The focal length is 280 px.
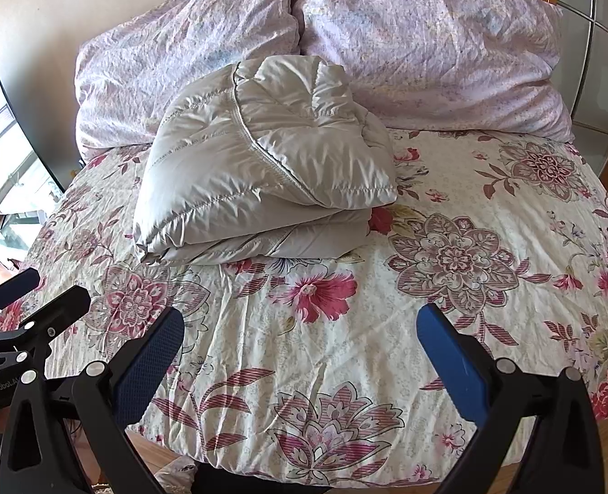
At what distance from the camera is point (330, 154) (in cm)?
23.8

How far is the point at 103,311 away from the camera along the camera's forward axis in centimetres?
29.3

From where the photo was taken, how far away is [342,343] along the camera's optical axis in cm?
24.2

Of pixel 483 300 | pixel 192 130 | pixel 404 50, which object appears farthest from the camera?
pixel 404 50

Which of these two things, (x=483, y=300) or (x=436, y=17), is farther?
(x=436, y=17)

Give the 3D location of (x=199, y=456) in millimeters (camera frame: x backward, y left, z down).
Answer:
(-188, 93, 192)

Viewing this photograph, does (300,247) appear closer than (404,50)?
Yes

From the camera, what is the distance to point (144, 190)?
0.893 feet

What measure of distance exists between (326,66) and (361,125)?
0.317 feet

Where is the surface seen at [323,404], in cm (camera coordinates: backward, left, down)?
(-21.2, -1.7, 13.4)

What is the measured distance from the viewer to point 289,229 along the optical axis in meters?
0.279

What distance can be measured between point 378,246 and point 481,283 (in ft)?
0.401

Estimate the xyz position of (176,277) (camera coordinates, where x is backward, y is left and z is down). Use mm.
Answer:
(-310, 152, 39)

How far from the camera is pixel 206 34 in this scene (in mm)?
393

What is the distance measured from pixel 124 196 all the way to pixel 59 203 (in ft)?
0.862

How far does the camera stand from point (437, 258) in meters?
0.277

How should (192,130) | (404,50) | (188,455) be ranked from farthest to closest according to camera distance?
(404,50)
(192,130)
(188,455)

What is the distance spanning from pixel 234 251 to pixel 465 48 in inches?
18.49

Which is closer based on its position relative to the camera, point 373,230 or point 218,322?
point 218,322

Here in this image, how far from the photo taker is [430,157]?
376 millimetres

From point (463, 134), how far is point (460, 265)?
0.907 feet

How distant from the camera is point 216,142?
26.5 cm

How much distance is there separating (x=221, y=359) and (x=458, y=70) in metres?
0.530
